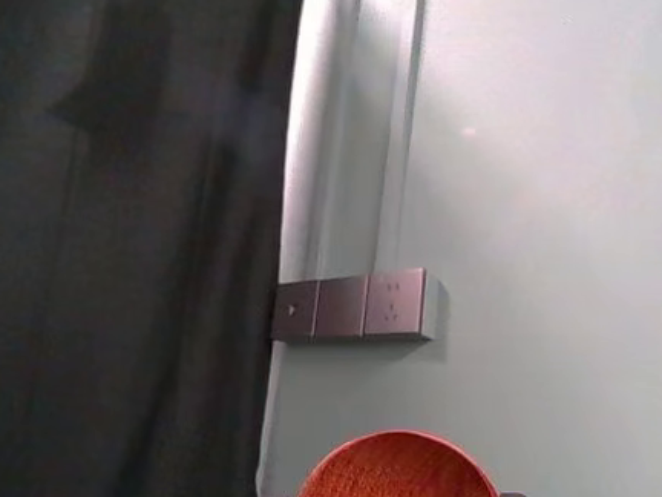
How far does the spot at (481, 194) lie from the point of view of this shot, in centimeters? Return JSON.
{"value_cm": 79.2}

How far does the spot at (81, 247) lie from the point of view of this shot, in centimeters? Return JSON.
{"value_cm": 82.0}

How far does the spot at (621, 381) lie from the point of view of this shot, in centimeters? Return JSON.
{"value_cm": 61.1}

